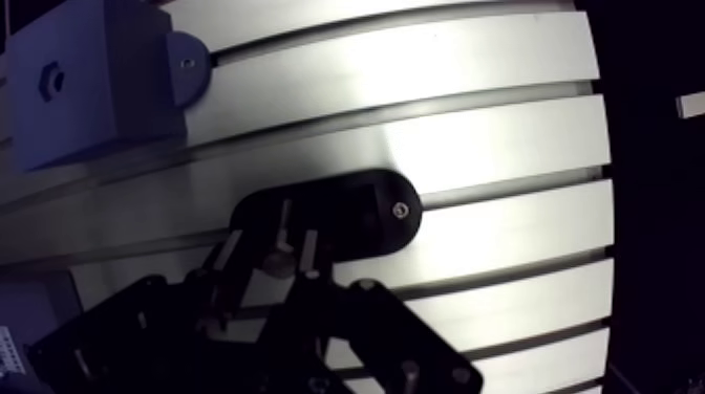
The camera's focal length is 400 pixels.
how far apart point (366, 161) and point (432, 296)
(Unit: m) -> 0.085 m.
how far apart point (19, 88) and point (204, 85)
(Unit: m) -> 0.105 m.
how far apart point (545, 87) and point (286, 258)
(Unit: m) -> 0.167 m.
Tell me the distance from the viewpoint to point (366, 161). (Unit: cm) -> 21.1 cm.
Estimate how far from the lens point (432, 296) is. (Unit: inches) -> 8.8 in.
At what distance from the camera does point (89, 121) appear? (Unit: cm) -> 14.7 cm.
